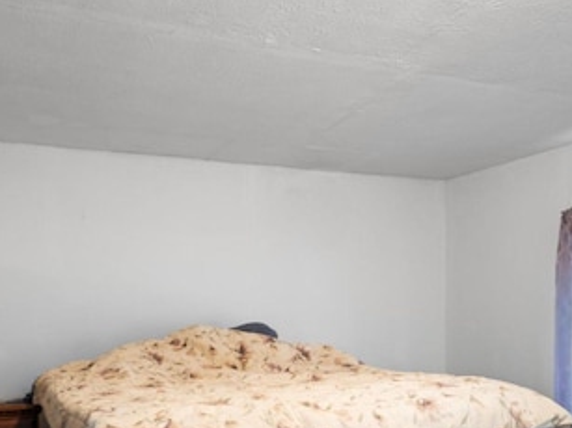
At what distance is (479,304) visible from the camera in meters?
4.78

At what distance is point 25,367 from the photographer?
155 inches

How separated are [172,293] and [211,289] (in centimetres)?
27

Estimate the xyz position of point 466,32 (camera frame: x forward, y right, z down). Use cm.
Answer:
(243, 69, -68)

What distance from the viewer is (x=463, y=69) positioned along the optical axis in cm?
281

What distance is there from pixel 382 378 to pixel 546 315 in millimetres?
1832

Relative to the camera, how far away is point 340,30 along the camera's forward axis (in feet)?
8.00

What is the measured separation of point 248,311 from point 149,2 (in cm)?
269

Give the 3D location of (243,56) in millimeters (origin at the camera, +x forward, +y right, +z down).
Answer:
(2705, -167, -635)

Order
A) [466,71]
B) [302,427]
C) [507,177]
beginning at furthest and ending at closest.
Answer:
1. [507,177]
2. [466,71]
3. [302,427]

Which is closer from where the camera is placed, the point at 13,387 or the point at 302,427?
the point at 302,427

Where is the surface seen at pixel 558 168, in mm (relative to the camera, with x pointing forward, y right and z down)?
(4177, 1845, -303)

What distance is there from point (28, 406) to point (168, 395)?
1.34 m

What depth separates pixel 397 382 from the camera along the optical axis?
2.65m

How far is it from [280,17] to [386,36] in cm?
42

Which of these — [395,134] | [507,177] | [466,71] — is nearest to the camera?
[466,71]

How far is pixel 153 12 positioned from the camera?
2.31m

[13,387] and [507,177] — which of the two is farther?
[507,177]

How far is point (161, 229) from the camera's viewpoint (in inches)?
173

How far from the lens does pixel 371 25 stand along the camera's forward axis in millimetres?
2385

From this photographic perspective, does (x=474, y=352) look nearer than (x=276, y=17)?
No

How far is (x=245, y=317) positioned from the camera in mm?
4518

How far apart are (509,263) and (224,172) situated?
2191 millimetres
